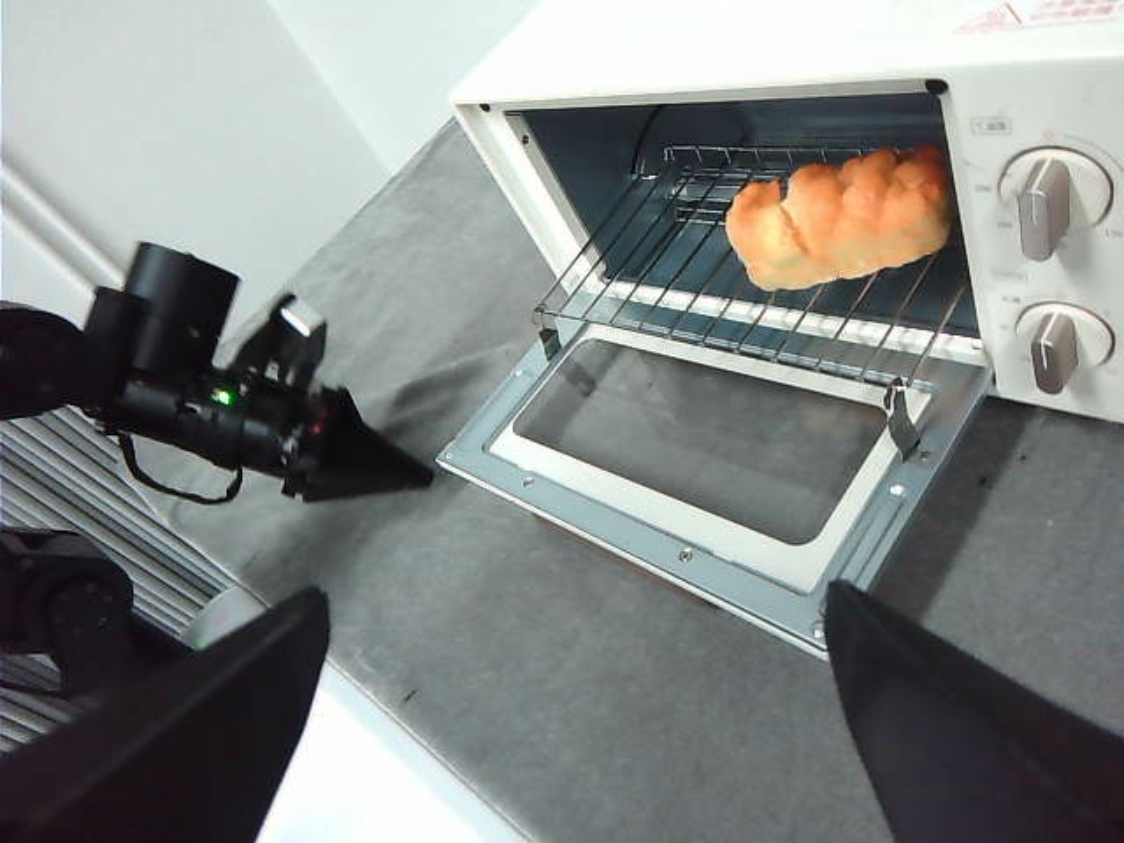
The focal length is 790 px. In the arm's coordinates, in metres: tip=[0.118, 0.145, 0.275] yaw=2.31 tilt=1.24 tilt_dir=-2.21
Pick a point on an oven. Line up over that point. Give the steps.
Oven: pixel (747, 439)
Spot straight below the gripper: below the picture
Offset right in the picture ~ -0.017 m
Offset up in the picture ~ 0.267 m
Picture right, in the arm's axes = (cos(yaw), sin(yaw)) = (cos(2.31), sin(2.31)) = (-0.674, 0.739)
Picture up, in the arm's axes = (-sin(yaw), cos(yaw)) = (-0.739, -0.674)
Move = offset right * picture right + offset up * picture up = -0.017 * (-0.674, 0.739) + 0.267 * (-0.739, -0.674) = (-0.186, -0.193) m
New position = tip + move = (0.118, 0.145) + (-0.186, -0.193) = (-0.068, -0.048) m
Distance to move = sqrt((-0.186)**2 + (-0.193)**2) = 0.268 m
Lined up to begin with (within 0.02 m)? 0.268 >= 0.02, so no
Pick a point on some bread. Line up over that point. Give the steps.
Bread: pixel (875, 211)
Spot straight below the gripper: below the picture
Offset right in the picture ~ 0.085 m
Offset up in the picture ~ 0.264 m
Picture right, in the arm's axes = (cos(yaw), sin(yaw)) = (cos(2.31), sin(2.31)) = (-0.674, 0.739)
Picture up, in the arm's axes = (-sin(yaw), cos(yaw)) = (-0.739, -0.674)
Move = offset right * picture right + offset up * picture up = 0.085 * (-0.674, 0.739) + 0.264 * (-0.739, -0.674) = (-0.252, -0.115) m
New position = tip + move = (0.118, 0.145) + (-0.252, -0.115) = (-0.134, 0.030) m
Distance to move = sqrt((-0.252)**2 + (-0.115)**2) = 0.277 m
Lined up to begin with (within 0.02 m)? 0.277 >= 0.02, so no
